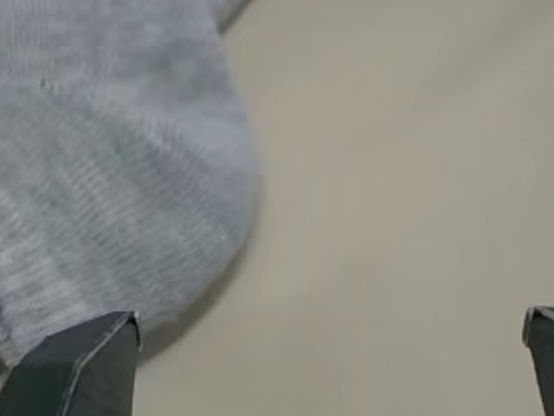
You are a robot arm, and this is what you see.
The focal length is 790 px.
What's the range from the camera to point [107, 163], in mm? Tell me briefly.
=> About 137 millimeters from the camera.
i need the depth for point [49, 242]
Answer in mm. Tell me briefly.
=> 125 millimeters.
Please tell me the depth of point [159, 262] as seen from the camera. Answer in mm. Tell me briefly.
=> I'd say 132 millimeters.
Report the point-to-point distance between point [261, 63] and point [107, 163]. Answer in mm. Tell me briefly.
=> About 45 millimeters apart.
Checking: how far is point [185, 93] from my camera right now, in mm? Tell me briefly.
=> I'd say 154 millimeters.
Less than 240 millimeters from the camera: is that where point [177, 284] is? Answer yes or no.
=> yes
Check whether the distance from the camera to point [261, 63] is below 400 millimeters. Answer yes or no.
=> yes
